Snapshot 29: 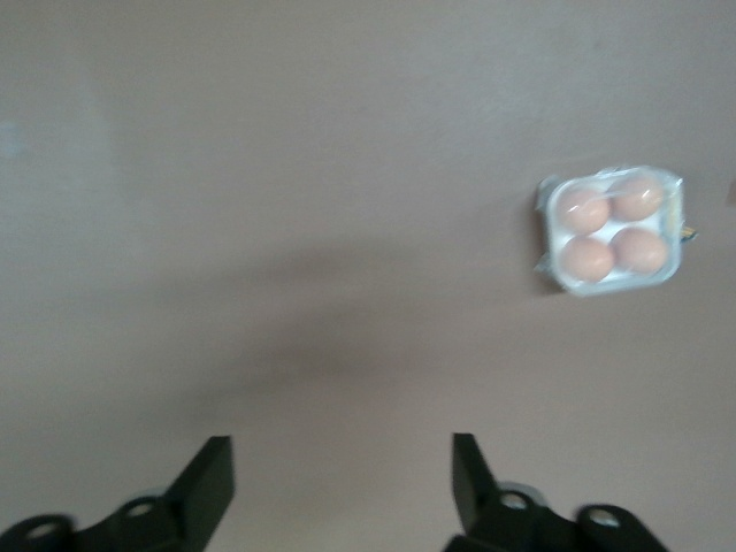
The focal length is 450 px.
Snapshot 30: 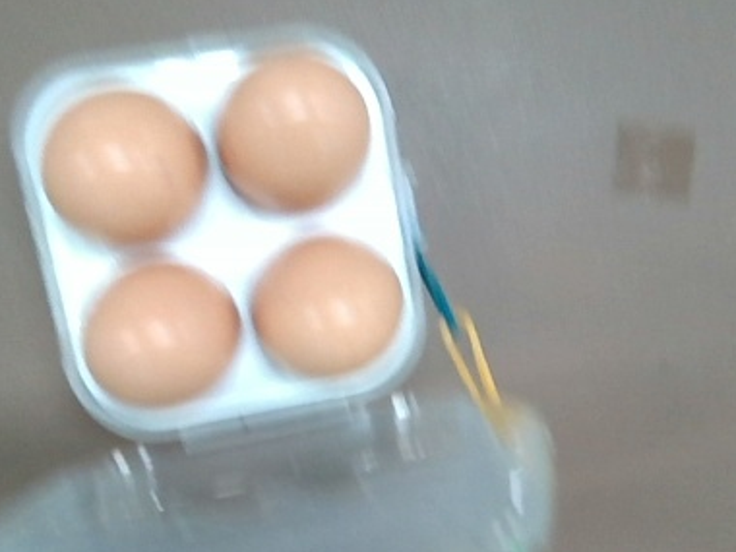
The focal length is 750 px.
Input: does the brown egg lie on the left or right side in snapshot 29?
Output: Right
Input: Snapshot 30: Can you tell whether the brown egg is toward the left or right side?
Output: Left
